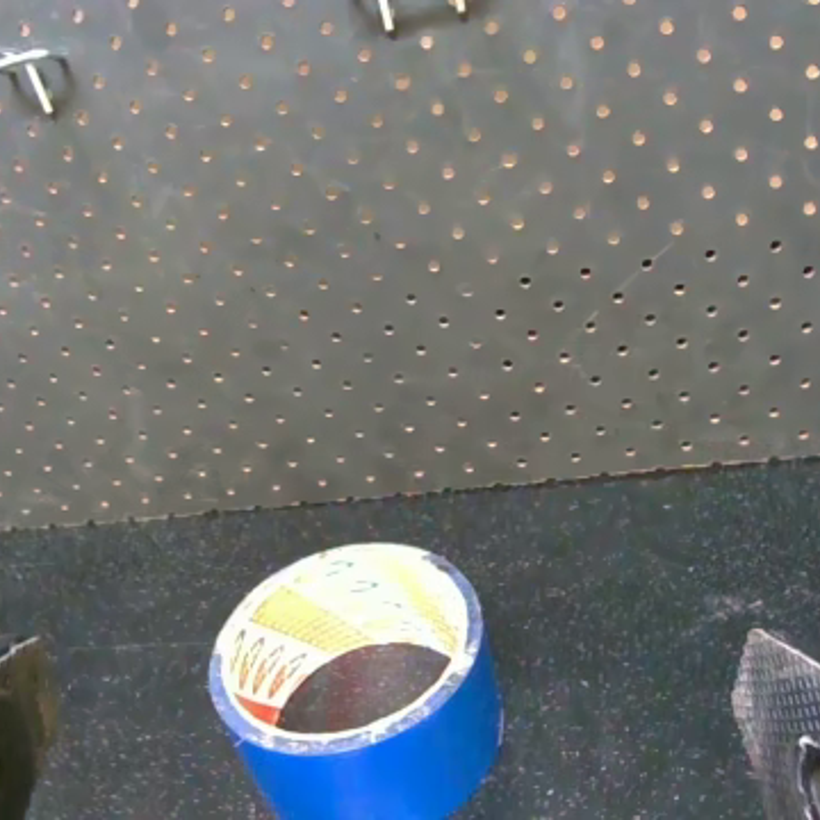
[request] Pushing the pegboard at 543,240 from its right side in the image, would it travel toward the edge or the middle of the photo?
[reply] The middle
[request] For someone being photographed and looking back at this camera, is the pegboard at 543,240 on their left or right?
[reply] Left
